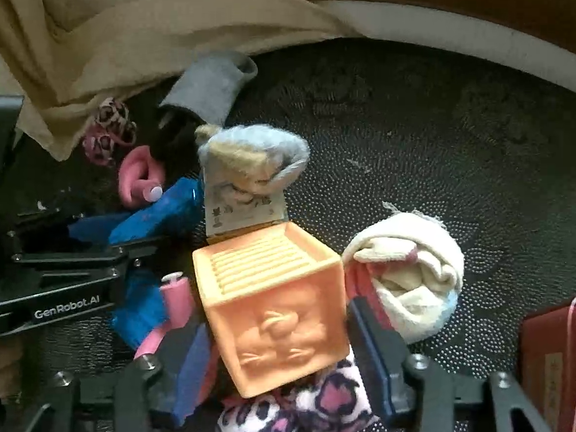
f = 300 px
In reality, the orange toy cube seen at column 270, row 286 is 5 cm wide.
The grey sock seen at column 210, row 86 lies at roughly 22 cm from the camera.
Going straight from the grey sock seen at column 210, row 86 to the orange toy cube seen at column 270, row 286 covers 18 cm.
